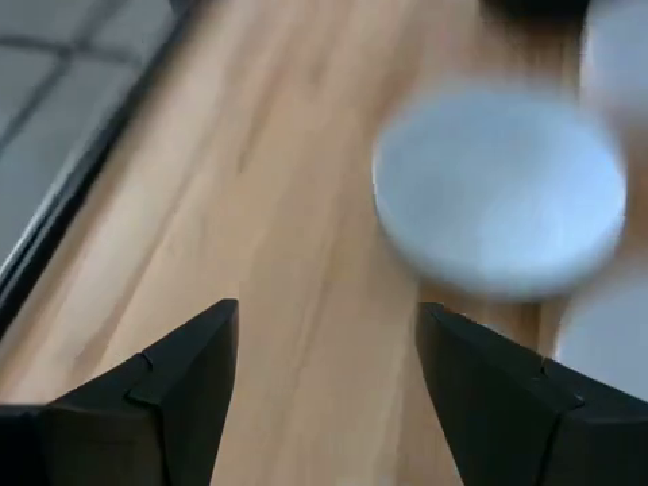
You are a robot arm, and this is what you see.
Question: Estimate depth: the surface at (451, 111). Report lengths in centimeters.
Answer: 35.6

Question: From this vantage point, how far off is the surface at (594, 212) in centimeters?
Answer: 30.2

Question: Please report the distance between the lens and the surface at (51, 392). Report lengths in centimeters.
Answer: 32.1

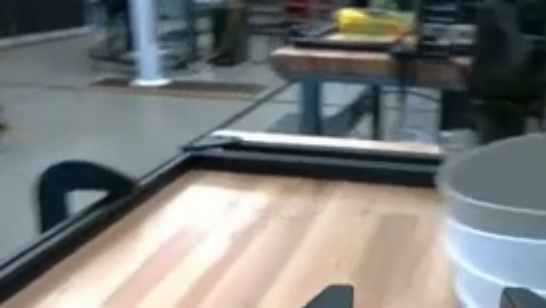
Question: Estimate depth: the surface at (170, 81). Report lengths in centimeters.
Answer: 546.0

Question: From this vantage point, how far off is the surface at (94, 228) in centimeters?
Answer: 63.5

Question: Please report the distance between the lens and the surface at (63, 112). Report lengths in centimeters.
Answer: 478.2

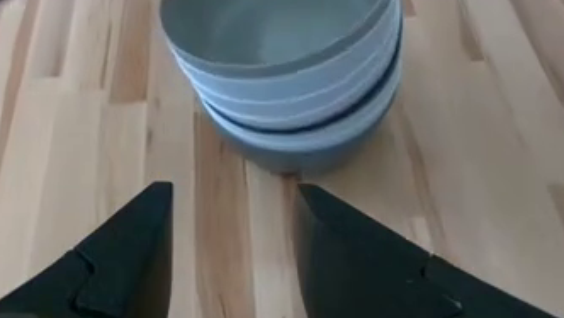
Question: Estimate depth: the surface at (376, 247). Report lengths in centimeters.
Answer: 8.2

Question: From this vantage point, how far off is the surface at (367, 172) in centimeters?
Answer: 46.4

Question: Please report the distance between the lens and the surface at (367, 126). Report lengths in centimeters.
Answer: 40.6

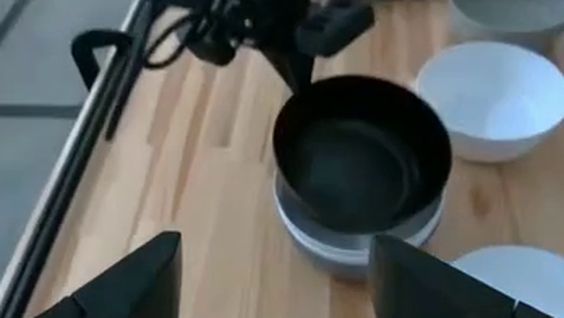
Question: Estimate depth: the surface at (119, 80). Report lengths in centimeters.
Answer: 75.1

Question: From this vantage point, how far off is the surface at (242, 317) in centimeters?
Answer: 51.2

Question: Please report the distance between the lens and the surface at (271, 4). Report lengths in centimeters.
Answer: 41.9

